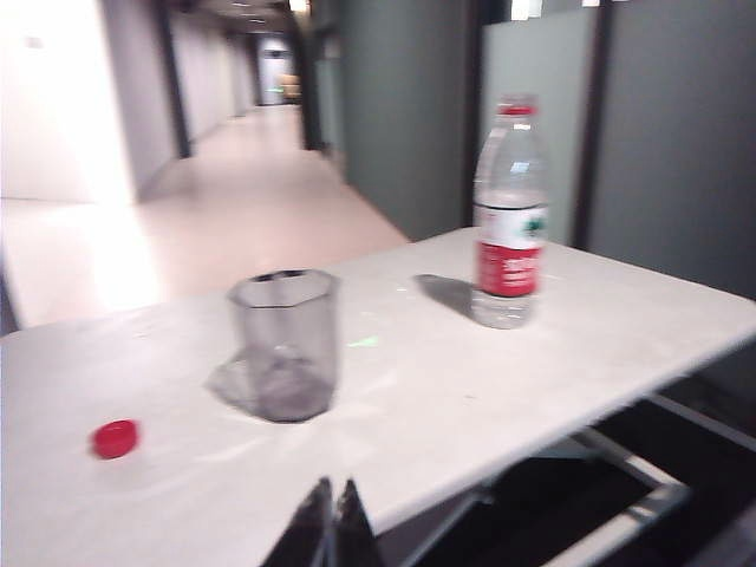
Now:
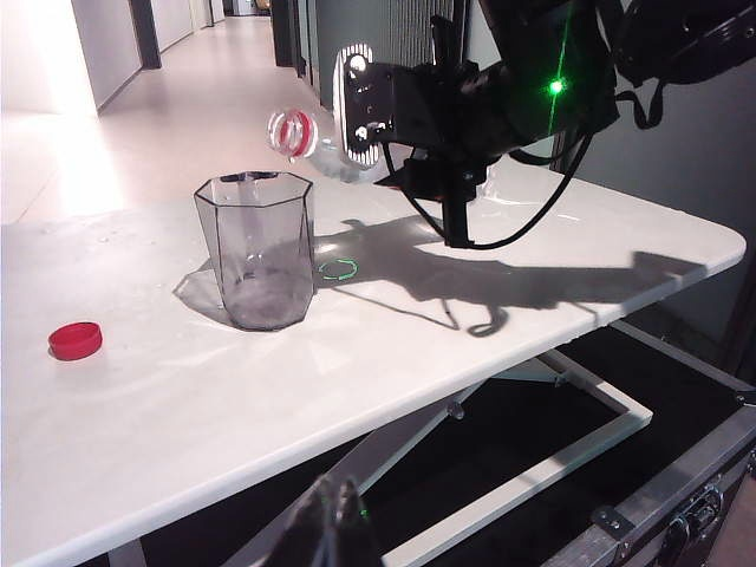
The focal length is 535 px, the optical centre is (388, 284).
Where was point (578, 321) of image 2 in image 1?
[602, 402]
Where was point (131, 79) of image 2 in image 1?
[164, 169]
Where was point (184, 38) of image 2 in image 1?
[214, 128]
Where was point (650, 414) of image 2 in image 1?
[686, 488]
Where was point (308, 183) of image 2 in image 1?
[334, 279]
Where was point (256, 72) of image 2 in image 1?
[285, 157]
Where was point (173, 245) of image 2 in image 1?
[205, 336]
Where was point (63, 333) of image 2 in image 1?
[102, 432]
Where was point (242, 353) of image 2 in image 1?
[272, 446]
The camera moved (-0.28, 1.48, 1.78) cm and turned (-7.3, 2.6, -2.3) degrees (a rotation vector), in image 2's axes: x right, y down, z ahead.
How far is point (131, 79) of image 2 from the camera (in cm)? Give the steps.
In image 1: (164, 169)
Lens distortion: small
Without the rotation = (164, 169) rotated by (7.3, -2.6, 2.3) degrees = (132, 82)
Disparity in y = 82 - 79 = 3 px, too small to triangulate
Depth: about 651.6 cm
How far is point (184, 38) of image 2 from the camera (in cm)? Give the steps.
In image 1: (214, 128)
Lens distortion: small
Without the rotation = (214, 128) rotated by (7.3, -2.6, 2.3) degrees = (186, 39)
Disparity in x = 186 - 184 = 2 px, too small to triangulate
Depth: about 754.7 cm
